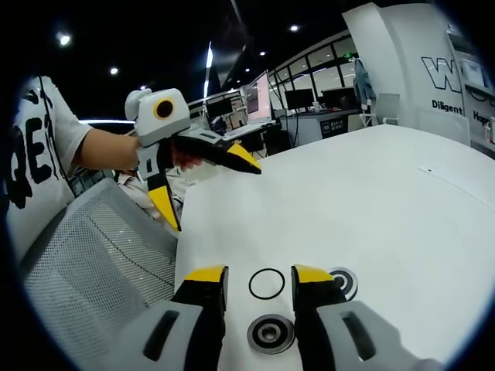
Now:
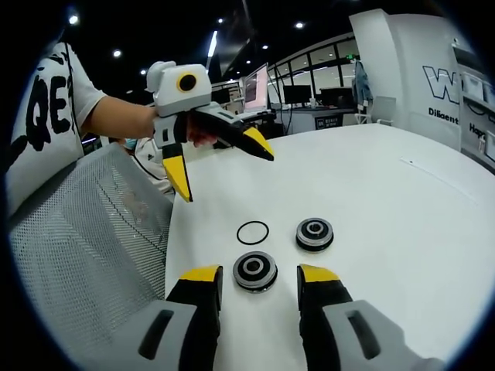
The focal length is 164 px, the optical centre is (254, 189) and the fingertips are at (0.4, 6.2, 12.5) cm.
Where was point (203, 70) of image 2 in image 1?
[179, 95]
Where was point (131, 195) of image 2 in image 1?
[132, 234]
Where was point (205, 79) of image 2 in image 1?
[181, 104]
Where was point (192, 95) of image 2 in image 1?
[171, 121]
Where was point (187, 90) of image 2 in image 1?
[165, 117]
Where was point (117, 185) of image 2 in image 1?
[116, 225]
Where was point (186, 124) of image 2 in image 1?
[170, 149]
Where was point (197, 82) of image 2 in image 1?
[174, 107]
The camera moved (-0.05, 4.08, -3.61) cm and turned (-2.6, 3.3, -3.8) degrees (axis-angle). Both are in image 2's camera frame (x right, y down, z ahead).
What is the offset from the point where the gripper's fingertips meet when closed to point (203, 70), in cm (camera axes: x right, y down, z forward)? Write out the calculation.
Match in image 1: (179, 95)
Lens distortion: too large to triangulate
Depth by eye ≈ 16.0 cm
Right of the camera ≈ -6.6 cm
Down from the camera ≈ -15.1 cm
From the fingertips = (right, down, depth) − fingertips = (-6.6, -15.1, 16.0) − (0.4, 6.2, 12.5) = (-7.0, -21.3, 3.5) cm
Would the fingertips close on that exact spot? no
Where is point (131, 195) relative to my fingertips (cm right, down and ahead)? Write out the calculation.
Match in image 1: (132, 234)
Lens distortion: too large to triangulate
Depth by eye ≈ 22.3 cm
Right of the camera ≈ -21.3 cm
Down from the camera ≈ 1.1 cm
From the fingertips = (right, down, depth) − fingertips = (-21.3, 1.1, 22.3) − (0.4, 6.2, 12.5) = (-21.7, -5.1, 9.8) cm
Would the fingertips close on that exact spot? no
